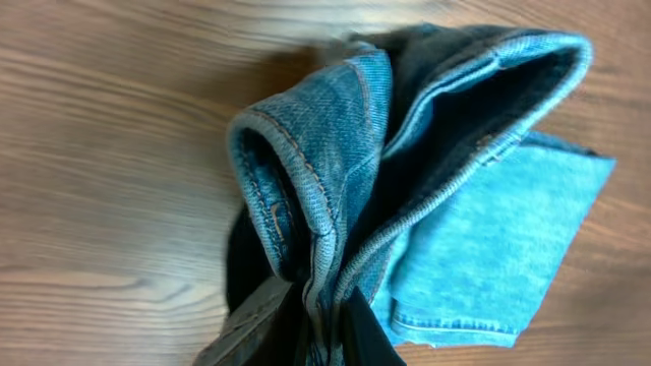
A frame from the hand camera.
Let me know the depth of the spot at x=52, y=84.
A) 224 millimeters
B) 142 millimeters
A
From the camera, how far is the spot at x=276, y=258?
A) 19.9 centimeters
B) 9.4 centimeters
B
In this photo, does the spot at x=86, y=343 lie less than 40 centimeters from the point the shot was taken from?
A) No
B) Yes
B
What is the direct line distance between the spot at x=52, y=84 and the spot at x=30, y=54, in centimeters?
2.1 centimeters
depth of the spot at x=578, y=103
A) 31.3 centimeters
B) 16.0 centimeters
A
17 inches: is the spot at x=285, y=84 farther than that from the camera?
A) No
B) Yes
A
